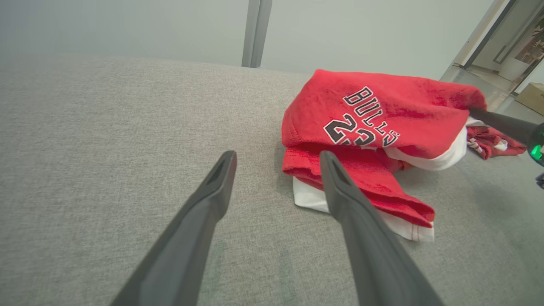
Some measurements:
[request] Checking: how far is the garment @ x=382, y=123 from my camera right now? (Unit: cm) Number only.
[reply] 18.2
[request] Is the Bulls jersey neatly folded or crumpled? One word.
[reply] Crumpled
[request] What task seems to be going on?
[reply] Handling or sorting clothes
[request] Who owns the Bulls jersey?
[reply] The photo can't show who owns it.
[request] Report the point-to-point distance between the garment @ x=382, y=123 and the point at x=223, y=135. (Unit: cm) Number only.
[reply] 15.4
